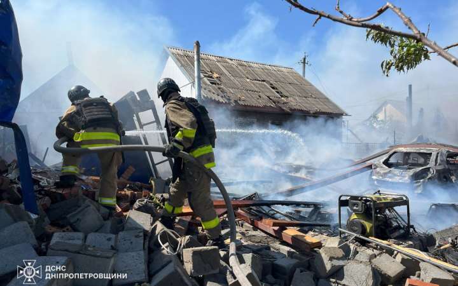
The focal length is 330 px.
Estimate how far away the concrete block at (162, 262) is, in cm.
277.9
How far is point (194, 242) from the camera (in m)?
3.13
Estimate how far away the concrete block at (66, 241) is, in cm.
258.0
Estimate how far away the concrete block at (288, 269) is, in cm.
317.4
